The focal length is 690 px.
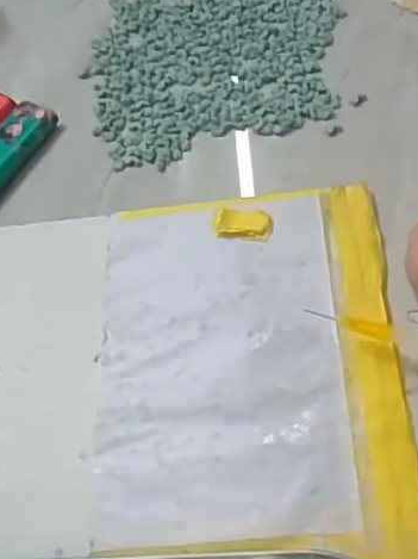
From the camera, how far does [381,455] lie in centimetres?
23.5

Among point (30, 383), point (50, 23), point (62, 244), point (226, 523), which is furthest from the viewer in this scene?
point (50, 23)

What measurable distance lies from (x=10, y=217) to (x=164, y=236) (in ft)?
0.24

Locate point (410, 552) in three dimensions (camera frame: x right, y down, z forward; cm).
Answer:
(6.2, 8.3, 22.1)

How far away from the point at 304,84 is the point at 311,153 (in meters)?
0.04

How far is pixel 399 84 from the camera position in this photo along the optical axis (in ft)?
1.03

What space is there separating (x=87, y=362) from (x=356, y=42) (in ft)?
0.66

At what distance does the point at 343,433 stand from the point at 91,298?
11.0cm

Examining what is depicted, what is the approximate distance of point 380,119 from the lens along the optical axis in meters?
0.31

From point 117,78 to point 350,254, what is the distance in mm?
155

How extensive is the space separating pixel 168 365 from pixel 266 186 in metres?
0.09

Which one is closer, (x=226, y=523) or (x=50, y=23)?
(x=226, y=523)

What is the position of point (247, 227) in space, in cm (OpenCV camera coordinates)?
(1.6, -2.2, 28.2)

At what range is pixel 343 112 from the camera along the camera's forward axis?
0.31 m

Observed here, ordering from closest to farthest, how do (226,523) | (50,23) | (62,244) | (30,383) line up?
1. (226,523)
2. (30,383)
3. (62,244)
4. (50,23)

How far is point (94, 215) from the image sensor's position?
0.30m

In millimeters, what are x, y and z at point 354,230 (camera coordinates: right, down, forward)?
(59, -20, 277)

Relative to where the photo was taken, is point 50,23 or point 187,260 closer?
point 187,260

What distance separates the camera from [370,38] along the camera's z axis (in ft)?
1.09

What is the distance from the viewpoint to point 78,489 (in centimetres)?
24.7

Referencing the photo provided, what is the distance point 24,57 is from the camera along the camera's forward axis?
1.176 ft

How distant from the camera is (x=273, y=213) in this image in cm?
28.5

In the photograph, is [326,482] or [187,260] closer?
[326,482]
